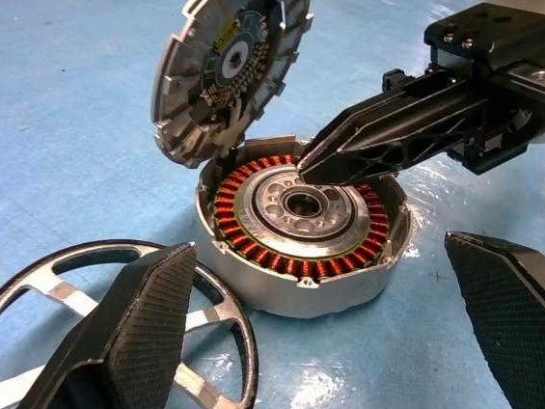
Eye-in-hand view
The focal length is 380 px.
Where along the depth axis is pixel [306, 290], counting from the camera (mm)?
133 millimeters
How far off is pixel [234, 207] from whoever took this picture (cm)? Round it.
17 centimeters
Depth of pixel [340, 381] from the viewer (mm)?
141 millimeters
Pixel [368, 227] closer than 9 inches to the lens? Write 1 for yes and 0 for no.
1
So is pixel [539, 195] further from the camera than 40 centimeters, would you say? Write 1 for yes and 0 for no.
0
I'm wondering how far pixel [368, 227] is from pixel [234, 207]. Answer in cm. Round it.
6 centimeters
